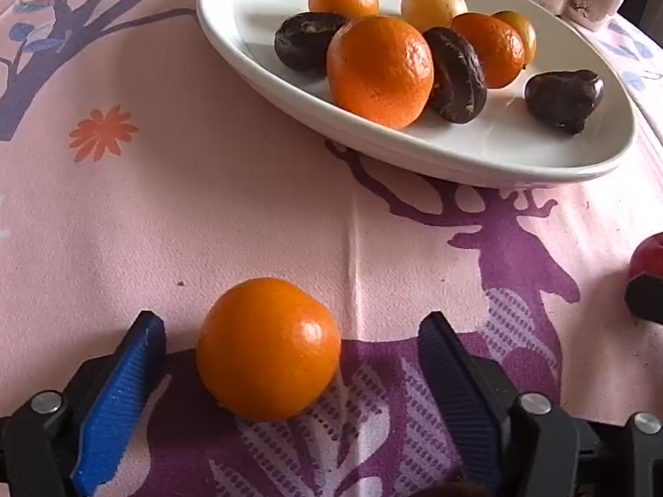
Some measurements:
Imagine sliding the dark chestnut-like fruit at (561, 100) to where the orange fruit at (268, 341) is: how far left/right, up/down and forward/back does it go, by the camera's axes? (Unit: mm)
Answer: Left: 140 mm; down: 85 mm; back: 82 mm
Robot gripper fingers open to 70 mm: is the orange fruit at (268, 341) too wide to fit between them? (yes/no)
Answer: No
